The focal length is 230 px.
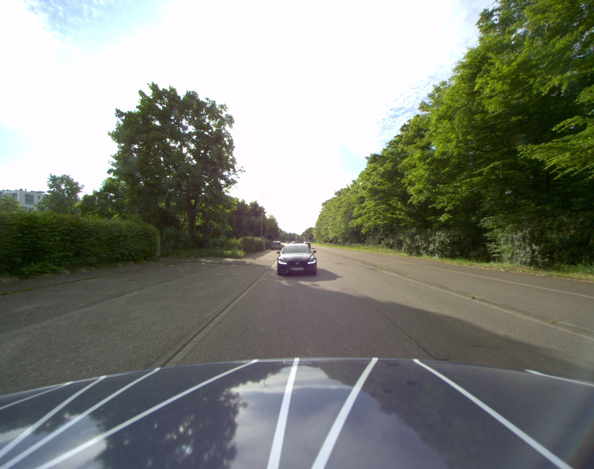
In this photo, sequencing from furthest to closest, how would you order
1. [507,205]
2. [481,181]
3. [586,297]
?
[507,205] > [481,181] > [586,297]

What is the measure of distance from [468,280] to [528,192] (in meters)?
5.42

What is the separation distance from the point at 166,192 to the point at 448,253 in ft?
68.5

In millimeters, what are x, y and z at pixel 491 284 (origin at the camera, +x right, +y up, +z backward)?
(7923, -2051, -9352)

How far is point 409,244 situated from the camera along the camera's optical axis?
785 inches

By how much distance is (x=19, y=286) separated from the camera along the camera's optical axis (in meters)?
7.04

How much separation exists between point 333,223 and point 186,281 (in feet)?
169

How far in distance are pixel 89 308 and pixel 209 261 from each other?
11.0 metres

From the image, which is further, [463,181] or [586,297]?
[463,181]

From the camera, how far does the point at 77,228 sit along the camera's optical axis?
927 centimetres

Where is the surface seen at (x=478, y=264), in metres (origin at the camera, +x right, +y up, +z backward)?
(11.25, -1.90, -14.28)

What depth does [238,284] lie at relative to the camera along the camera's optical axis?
29.5ft

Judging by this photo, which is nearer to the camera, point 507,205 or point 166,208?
point 507,205

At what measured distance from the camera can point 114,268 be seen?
10.9 meters

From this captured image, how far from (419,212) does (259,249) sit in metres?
19.5

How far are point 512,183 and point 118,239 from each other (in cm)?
1915

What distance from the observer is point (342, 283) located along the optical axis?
10.1 m

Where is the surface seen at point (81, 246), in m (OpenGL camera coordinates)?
(-8.69, -0.51, -9.31)

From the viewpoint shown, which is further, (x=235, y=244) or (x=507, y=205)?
(x=235, y=244)

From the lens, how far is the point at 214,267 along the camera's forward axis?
1370cm

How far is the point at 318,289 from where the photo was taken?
8.92m

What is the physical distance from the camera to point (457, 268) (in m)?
14.1

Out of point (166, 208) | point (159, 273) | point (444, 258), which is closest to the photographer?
point (159, 273)
